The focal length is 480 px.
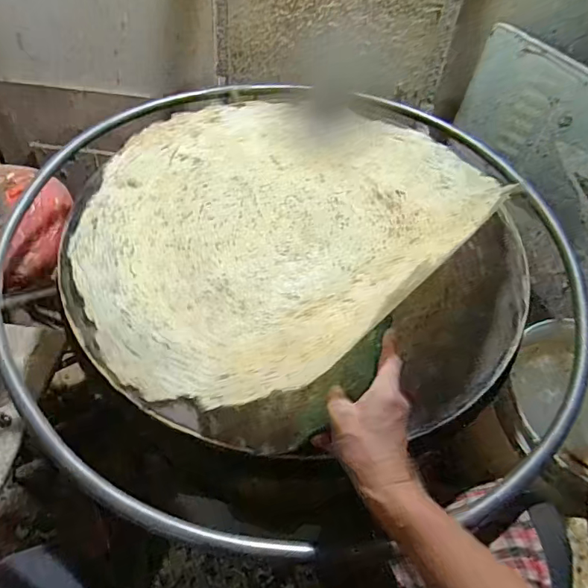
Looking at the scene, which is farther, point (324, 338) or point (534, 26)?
point (534, 26)

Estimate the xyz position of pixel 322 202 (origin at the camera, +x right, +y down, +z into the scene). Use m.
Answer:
(0.042, -0.138, 0.714)

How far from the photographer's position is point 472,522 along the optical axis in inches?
20.82

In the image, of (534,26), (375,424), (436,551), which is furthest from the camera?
(534,26)

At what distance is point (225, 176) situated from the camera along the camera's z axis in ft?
2.42

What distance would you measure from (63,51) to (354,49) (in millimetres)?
661

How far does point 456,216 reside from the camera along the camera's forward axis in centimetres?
67.8

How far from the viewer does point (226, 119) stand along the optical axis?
2.689ft

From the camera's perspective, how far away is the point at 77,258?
0.61 metres

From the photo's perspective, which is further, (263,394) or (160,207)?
(160,207)

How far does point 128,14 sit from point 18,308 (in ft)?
2.16

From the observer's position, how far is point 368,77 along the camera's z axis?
1.03 metres

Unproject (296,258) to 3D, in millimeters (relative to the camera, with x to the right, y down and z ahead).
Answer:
(4, -48, 646)

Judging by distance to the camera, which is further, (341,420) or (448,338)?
(448,338)

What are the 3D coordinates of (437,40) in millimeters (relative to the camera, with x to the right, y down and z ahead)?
(287, -508, 938)

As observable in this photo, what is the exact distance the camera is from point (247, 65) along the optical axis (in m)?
1.03

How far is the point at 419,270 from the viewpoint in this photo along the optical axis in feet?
1.50

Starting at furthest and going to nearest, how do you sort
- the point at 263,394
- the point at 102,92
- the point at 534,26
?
the point at 102,92 → the point at 534,26 → the point at 263,394

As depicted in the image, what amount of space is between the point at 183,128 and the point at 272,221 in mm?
259

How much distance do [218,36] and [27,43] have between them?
479mm

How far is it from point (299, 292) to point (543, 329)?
0.50m

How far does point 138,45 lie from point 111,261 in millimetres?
672

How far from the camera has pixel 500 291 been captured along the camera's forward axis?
640 millimetres
